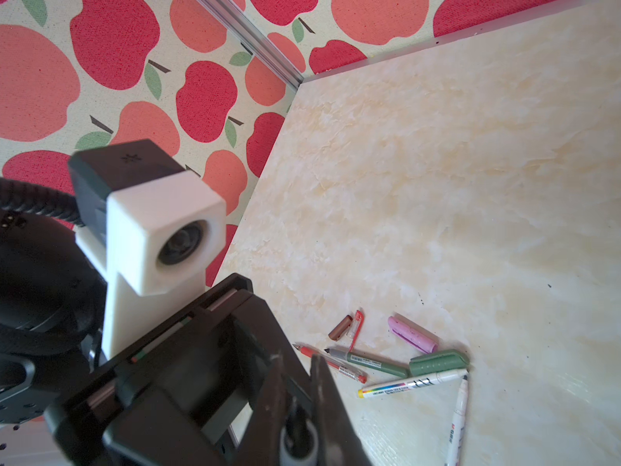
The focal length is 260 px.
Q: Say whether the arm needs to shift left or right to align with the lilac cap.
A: right
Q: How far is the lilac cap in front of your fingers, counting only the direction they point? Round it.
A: 0.16m
